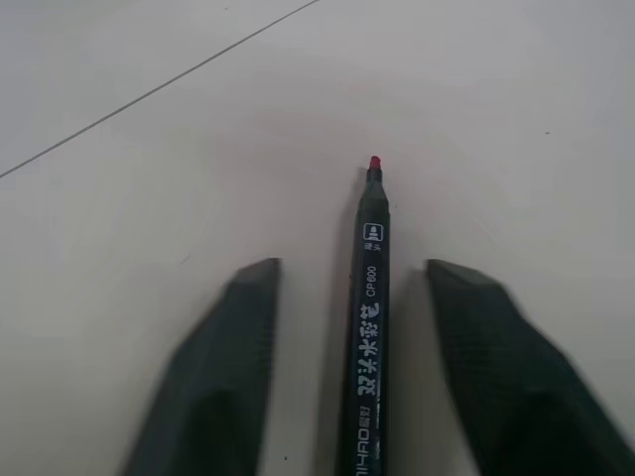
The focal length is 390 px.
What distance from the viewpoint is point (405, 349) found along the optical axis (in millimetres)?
97

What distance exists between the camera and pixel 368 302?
9.0 centimetres

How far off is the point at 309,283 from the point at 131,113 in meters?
0.091

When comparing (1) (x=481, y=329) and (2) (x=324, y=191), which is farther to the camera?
(2) (x=324, y=191)

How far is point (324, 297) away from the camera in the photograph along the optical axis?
10.2 cm

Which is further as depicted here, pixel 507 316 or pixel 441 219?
pixel 441 219

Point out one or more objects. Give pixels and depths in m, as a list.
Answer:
- marker (372, 298): 0.091 m

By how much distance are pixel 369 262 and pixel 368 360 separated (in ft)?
0.079

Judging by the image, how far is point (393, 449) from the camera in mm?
86

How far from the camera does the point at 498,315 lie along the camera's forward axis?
70 millimetres

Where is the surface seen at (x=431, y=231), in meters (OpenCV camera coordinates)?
(0.033, -0.002, 0.113)

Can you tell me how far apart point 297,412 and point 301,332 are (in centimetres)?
1.8

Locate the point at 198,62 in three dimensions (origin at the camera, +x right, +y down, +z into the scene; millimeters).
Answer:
(-47, -70, 153)

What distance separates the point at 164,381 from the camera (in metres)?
0.065

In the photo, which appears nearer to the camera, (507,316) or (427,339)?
(507,316)

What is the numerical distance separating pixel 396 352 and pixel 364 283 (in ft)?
0.065

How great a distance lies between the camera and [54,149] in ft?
0.418

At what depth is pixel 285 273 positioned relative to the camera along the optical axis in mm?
105
